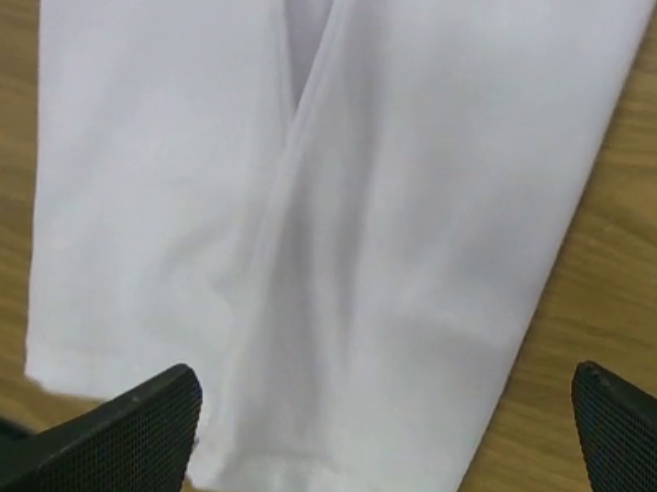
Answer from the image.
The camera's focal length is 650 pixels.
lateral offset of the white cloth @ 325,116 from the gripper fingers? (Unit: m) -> 0.021 metres left
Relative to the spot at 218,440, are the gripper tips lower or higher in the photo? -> higher
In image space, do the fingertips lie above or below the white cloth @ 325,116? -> below
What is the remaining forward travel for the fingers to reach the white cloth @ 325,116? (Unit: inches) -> 4.1 inches
